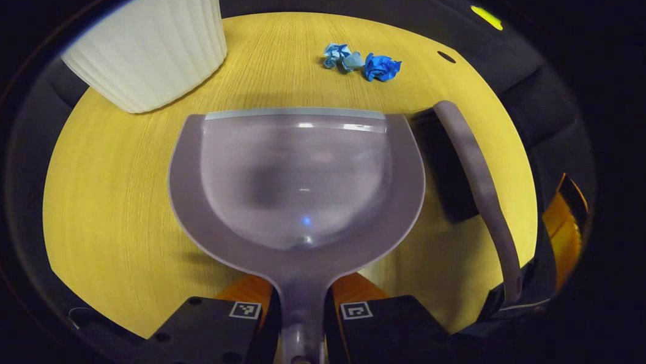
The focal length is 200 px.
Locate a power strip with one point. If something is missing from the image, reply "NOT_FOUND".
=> NOT_FOUND
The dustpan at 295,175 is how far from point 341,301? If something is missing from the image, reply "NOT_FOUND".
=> ~4.8 in
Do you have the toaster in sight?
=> no
